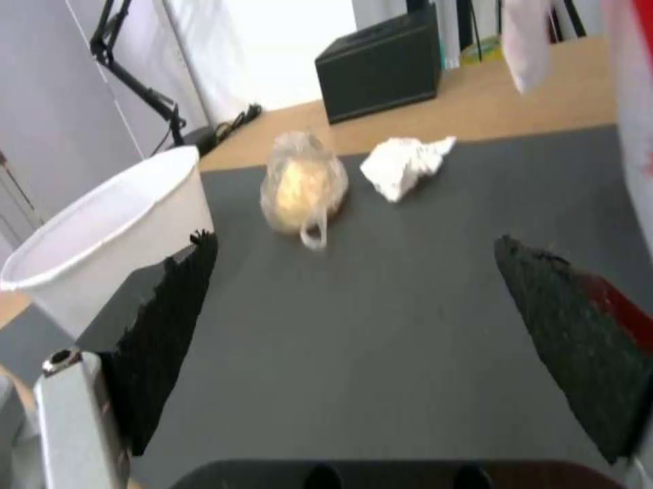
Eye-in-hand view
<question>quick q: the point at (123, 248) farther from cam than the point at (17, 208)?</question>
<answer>no</answer>
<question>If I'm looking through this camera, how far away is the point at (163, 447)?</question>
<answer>10.1 in</answer>
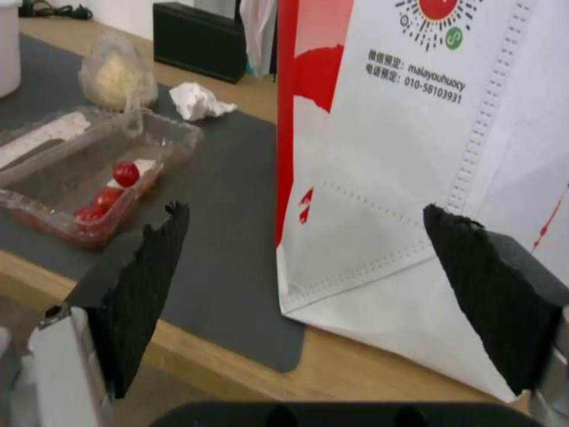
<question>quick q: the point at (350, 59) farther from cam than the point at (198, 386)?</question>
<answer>no</answer>
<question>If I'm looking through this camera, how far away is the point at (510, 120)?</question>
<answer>6.2 in</answer>
